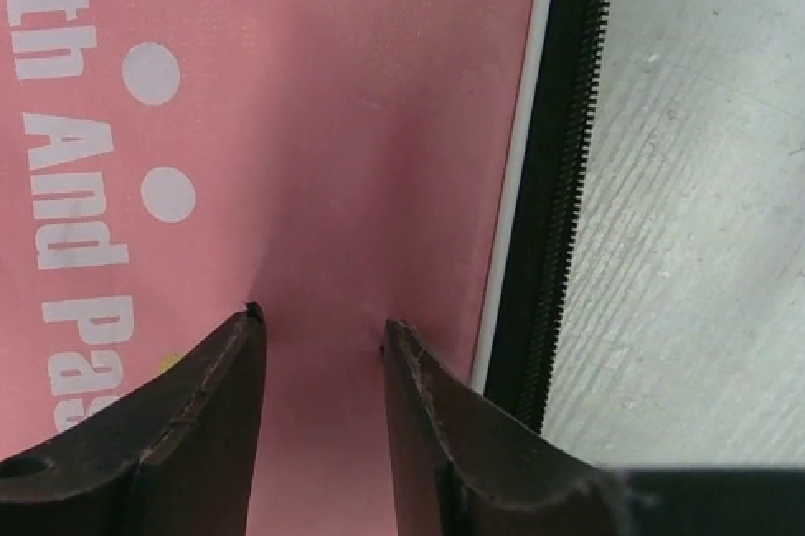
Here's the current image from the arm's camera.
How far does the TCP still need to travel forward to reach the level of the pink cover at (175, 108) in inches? 1.1 inches
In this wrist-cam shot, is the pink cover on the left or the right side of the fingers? Left
